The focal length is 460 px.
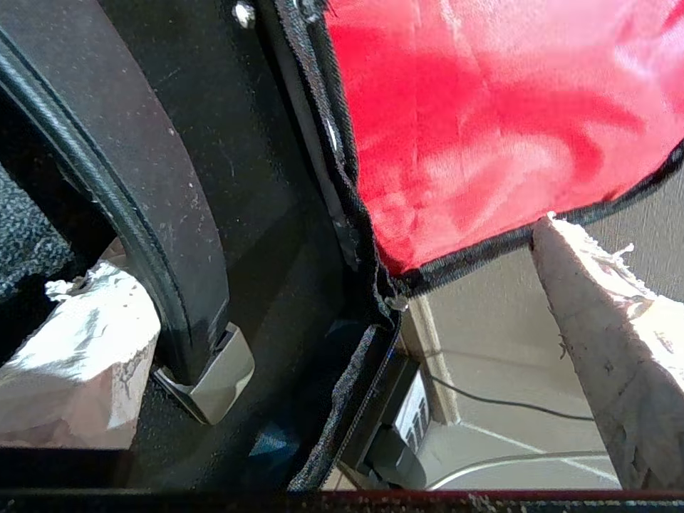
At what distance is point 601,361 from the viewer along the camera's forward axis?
87 millimetres

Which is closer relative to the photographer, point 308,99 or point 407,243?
point 308,99

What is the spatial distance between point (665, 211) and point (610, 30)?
0.581ft

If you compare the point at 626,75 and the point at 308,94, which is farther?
the point at 626,75

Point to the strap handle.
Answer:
[162,235]

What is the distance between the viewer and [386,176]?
7.71 inches

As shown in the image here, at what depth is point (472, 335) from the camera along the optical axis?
53.9cm

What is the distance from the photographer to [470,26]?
178 mm

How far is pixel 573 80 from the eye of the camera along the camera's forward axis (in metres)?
0.199

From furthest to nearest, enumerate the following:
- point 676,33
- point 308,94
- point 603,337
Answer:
point 676,33, point 308,94, point 603,337

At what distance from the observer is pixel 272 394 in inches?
7.54

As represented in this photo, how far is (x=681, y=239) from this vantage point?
33.0cm

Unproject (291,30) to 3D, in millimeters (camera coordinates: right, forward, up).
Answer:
(-17, 149, 74)

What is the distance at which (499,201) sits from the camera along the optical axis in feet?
0.717

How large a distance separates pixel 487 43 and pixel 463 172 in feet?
0.172

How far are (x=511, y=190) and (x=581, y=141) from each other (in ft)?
0.128

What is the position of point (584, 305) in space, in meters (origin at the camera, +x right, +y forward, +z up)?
(0.048, 0.093, -0.010)
